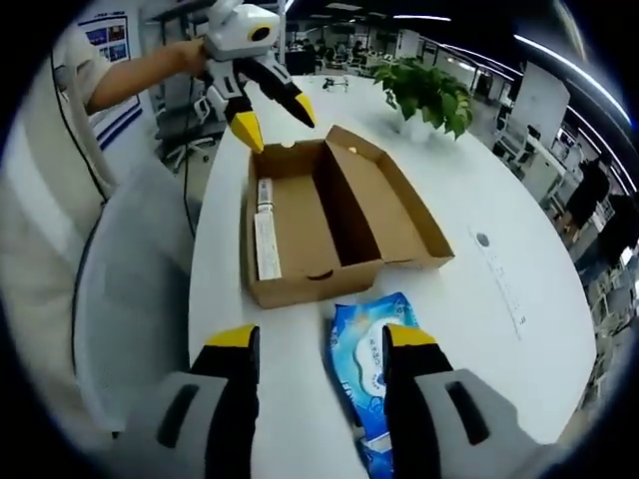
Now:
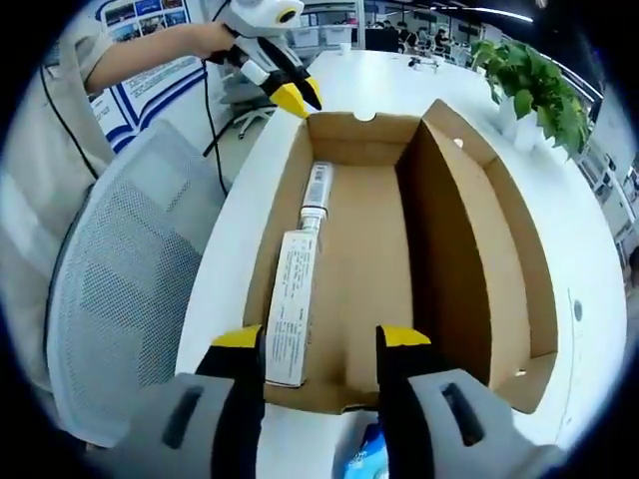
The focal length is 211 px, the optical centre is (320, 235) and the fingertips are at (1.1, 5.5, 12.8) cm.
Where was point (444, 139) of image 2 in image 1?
[341, 150]
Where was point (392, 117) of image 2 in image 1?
[306, 142]
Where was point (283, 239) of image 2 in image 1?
[254, 217]
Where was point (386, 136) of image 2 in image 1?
[303, 155]
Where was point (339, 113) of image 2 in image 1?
[272, 144]
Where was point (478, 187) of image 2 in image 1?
[370, 177]
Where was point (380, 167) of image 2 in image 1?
[302, 176]
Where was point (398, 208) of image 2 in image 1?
[317, 198]
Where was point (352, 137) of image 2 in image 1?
[281, 159]
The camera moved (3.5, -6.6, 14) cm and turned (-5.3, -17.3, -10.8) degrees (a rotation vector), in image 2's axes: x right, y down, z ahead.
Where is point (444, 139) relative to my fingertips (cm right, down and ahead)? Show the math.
Match in image 1: (341, 150)
Lens distortion: too large to triangulate
Depth: about 21.1 cm
Right of the camera: about 15.7 cm
Down from the camera: about -12.2 cm
From the fingertips = (right, down, depth) - fingertips = (15.7, -12.2, 21.1) - (1.1, 5.5, 12.8) = (14.6, -17.7, 8.3) cm
Between the fingers? no
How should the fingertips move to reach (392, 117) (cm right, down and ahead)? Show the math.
Match in image 1: (306, 142)
Lens distortion: too large to triangulate
Depth: about 22.3 cm
Right of the camera: about 9.1 cm
Down from the camera: about -14.9 cm
From the fingertips = (right, down, depth) - fingertips = (9.1, -14.9, 22.3) - (1.1, 5.5, 12.8) = (8.0, -20.4, 9.5) cm
Between the fingers? no
